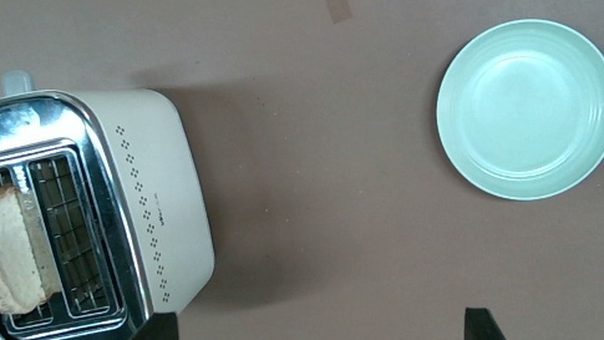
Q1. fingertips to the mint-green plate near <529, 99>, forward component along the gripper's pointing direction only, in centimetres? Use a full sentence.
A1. Ignoring sideways offset, the mint-green plate near <529, 99> is ahead of the fingertips along the approach axis by 39.2 cm.

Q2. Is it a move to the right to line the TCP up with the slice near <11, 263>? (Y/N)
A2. N.

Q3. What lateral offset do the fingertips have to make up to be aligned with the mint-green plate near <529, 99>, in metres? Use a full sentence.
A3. The left/right gap between the gripper fingers and the mint-green plate near <529, 99> measures 0.208 m to the right.

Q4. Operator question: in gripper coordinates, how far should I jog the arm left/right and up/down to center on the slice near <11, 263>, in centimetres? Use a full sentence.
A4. Move the gripper 26.3 cm to the left and 5.6 cm down.

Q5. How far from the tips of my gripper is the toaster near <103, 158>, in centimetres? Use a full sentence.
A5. The distance separating the toaster near <103, 158> from the fingertips is 31.2 cm.

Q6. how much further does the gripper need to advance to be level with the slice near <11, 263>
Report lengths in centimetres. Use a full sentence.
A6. In the gripper's forward direction, the gap from the tips to the slice near <11, 263> measures 21.1 cm.

